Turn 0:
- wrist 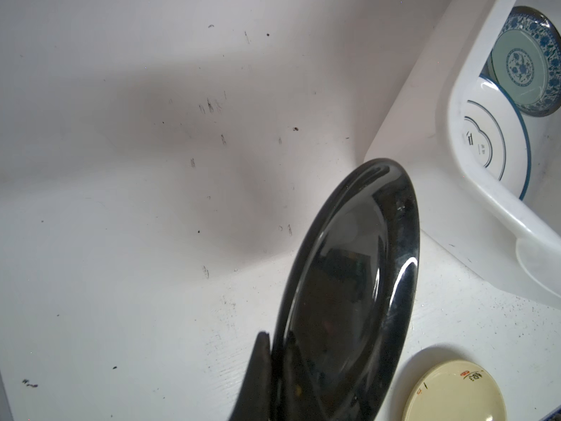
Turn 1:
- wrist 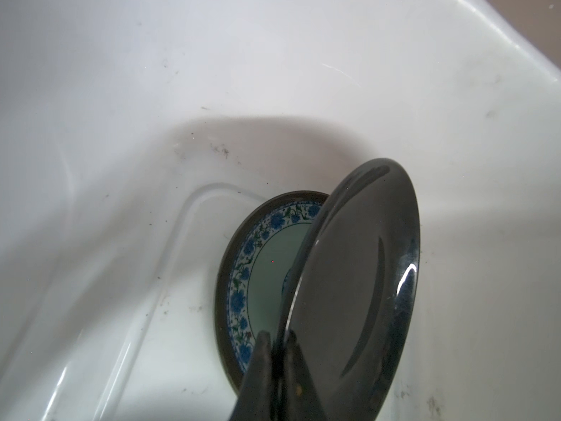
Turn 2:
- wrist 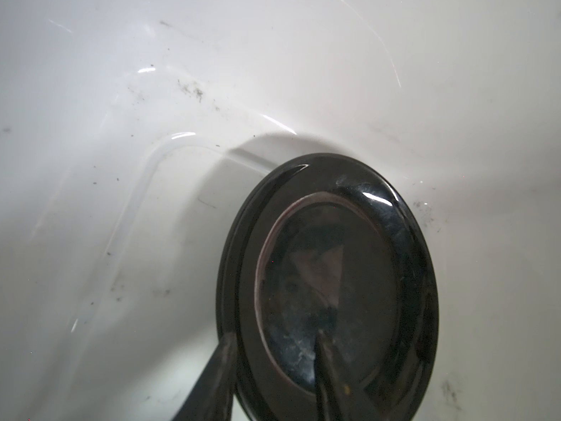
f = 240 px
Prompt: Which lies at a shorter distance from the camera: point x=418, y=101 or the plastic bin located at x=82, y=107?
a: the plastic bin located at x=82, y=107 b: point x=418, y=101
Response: a: the plastic bin located at x=82, y=107

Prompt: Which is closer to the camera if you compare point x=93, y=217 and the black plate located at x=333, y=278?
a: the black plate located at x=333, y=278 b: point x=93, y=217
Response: b: point x=93, y=217

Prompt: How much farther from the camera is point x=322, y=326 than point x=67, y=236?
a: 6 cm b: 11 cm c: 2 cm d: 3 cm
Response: d: 3 cm

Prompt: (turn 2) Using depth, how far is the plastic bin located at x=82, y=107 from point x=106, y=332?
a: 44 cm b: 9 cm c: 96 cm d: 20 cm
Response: b: 9 cm

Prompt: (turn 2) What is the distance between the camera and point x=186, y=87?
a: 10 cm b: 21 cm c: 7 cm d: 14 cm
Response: d: 14 cm

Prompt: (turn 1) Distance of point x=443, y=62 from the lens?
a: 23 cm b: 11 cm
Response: b: 11 cm

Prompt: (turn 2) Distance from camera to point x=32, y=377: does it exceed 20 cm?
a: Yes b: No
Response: b: No

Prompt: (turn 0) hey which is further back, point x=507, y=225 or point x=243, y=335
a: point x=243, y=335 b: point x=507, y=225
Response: a: point x=243, y=335

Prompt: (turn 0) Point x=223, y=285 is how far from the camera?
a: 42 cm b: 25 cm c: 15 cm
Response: b: 25 cm

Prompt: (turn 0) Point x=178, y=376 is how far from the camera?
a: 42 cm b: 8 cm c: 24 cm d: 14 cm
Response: c: 24 cm

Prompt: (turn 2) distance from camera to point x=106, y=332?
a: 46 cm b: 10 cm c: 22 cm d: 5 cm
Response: b: 10 cm

